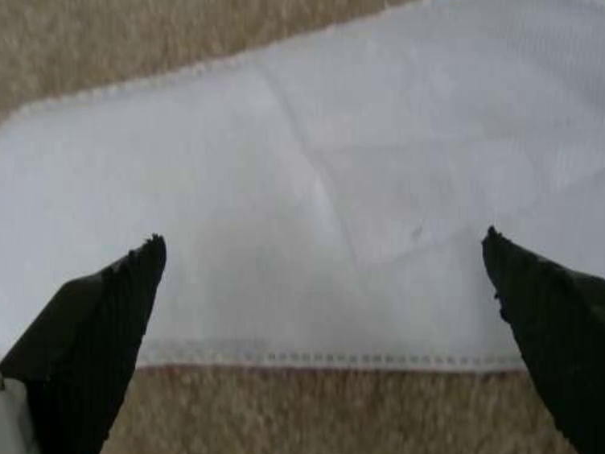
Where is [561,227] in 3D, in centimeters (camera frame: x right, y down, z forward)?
(8.6, 0.0, 13.1)

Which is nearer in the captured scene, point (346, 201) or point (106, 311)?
point (106, 311)

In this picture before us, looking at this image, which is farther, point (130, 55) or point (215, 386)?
point (130, 55)

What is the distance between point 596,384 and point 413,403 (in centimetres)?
5.6

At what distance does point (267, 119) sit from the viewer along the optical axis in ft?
0.50

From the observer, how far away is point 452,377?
5.05 inches

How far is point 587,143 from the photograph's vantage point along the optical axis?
0.446 feet

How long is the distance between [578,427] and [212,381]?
104 mm

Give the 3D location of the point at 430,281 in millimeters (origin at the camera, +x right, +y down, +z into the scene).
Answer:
(43, 14, 132)

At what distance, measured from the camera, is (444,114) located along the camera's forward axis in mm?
147

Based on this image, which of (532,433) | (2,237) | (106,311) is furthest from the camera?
(2,237)

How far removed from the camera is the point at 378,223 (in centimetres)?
13.7

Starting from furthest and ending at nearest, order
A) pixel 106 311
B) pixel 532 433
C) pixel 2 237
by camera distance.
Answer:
pixel 2 237 → pixel 532 433 → pixel 106 311

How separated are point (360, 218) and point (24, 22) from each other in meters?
0.17

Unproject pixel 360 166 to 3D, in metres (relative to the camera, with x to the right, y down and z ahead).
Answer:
(0.021, -0.016, 0.144)

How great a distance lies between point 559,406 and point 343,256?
0.07 meters

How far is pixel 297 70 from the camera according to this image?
16.0cm

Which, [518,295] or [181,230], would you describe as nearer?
[518,295]

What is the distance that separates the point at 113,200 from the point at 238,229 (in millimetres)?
51

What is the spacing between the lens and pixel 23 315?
14.1cm

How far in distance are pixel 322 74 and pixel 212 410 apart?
0.10 m

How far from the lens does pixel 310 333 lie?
5.23 inches

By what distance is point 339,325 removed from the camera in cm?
13.2
